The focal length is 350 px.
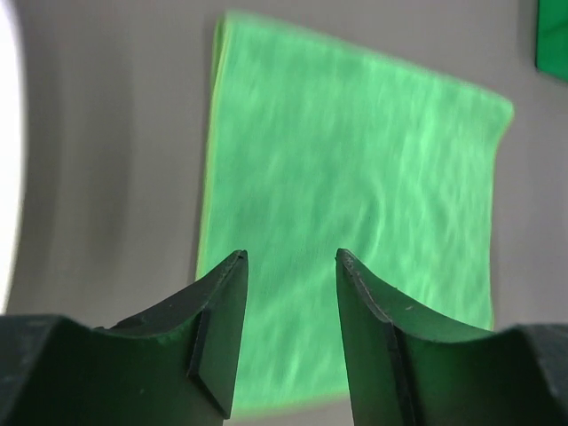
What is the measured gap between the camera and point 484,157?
1.166 feet

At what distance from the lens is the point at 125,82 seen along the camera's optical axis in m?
0.22

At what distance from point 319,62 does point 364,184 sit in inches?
4.16

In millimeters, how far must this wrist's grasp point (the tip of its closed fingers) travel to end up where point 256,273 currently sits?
112

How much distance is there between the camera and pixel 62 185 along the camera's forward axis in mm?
208

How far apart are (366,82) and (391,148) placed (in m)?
0.06

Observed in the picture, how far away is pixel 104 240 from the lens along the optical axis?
0.22 metres

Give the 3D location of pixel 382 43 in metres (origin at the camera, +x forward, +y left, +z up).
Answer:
(0.305, -0.083, 0.150)

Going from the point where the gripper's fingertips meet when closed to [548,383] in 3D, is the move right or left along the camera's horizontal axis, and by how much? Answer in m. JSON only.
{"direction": "right", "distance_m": 0.022}

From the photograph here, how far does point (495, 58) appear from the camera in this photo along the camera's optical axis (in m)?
0.36

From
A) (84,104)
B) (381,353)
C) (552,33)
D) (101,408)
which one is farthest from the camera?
(552,33)

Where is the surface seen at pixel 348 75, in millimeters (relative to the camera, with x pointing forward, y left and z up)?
(290, -50, 115)

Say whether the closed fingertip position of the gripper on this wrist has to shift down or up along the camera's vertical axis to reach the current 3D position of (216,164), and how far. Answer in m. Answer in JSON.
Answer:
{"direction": "up", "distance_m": 0.054}

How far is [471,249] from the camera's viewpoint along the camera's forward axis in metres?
0.35

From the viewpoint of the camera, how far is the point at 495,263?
14.29 inches

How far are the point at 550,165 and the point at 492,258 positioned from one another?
146 mm

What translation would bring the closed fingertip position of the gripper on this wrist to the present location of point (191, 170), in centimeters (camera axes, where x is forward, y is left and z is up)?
(8.9, 6.8, 4.9)

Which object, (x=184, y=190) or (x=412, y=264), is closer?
(x=184, y=190)

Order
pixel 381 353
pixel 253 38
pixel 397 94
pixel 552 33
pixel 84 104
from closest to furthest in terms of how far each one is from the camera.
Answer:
pixel 381 353 → pixel 84 104 → pixel 253 38 → pixel 397 94 → pixel 552 33

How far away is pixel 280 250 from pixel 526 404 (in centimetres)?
23.2

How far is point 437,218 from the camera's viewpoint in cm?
32.8

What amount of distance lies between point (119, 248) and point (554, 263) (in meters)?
0.46

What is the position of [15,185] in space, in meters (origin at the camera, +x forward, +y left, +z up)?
(0.194, 0.155, 0.016)

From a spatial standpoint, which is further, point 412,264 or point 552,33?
point 552,33

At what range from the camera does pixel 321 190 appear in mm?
279

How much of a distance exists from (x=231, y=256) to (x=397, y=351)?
0.09 m

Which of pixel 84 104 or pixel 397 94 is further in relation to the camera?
pixel 397 94
